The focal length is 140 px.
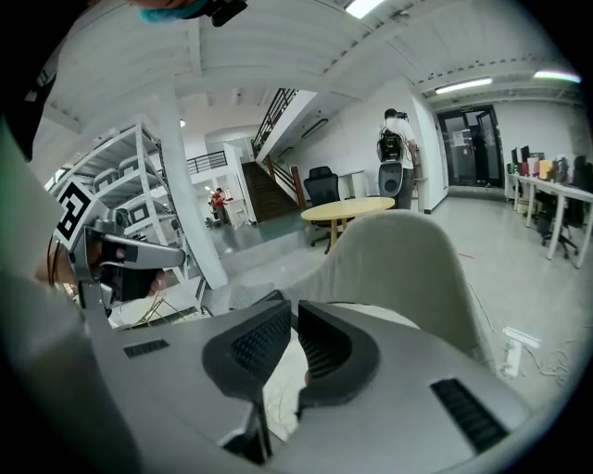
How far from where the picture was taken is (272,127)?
4225 millimetres

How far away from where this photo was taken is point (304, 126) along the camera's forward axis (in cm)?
369.6

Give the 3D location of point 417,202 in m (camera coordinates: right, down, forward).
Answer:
(2.152, -0.557, 1.993)

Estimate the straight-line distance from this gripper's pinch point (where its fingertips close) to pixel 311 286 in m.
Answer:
0.308

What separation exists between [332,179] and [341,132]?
2404mm

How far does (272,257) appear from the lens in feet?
6.611

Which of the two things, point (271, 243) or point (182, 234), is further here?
point (271, 243)

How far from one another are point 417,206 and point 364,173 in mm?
1431

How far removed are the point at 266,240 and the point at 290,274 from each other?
712 millimetres

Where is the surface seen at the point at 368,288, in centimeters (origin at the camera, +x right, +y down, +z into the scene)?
(20.2, 15.4, 35.2)

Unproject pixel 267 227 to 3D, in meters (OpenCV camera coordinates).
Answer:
(-0.601, -0.130, 2.842)

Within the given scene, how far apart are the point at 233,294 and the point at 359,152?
3869mm

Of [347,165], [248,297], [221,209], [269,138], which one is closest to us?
[248,297]

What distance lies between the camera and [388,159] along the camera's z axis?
1.464 m

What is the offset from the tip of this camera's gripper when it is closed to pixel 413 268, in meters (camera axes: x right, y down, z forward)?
(0.267, 0.026, 0.145)

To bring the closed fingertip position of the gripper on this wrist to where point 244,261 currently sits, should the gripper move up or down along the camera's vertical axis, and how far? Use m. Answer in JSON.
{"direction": "down", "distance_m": 0.334}

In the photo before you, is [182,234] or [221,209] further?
[221,209]

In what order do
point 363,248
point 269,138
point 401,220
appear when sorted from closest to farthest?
1. point 401,220
2. point 363,248
3. point 269,138

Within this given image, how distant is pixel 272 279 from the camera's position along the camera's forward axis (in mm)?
1536

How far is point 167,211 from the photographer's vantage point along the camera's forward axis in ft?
3.847

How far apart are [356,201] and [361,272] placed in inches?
28.43

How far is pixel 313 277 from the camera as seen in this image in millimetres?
389

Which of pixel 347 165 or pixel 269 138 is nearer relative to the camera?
pixel 347 165

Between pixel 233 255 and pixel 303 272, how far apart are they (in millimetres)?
968

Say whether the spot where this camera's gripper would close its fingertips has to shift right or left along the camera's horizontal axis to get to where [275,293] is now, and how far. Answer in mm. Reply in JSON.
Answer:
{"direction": "left", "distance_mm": 50}

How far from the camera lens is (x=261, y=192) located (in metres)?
4.826

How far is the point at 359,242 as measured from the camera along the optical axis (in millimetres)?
358
